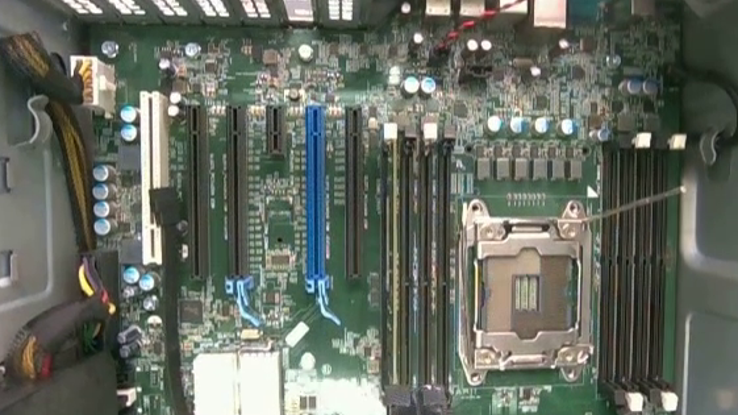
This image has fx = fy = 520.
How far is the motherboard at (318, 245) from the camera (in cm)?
28.7
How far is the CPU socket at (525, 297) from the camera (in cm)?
28.9
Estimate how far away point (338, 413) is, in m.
0.284
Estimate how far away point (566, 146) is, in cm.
28.8
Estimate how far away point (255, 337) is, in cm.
27.7
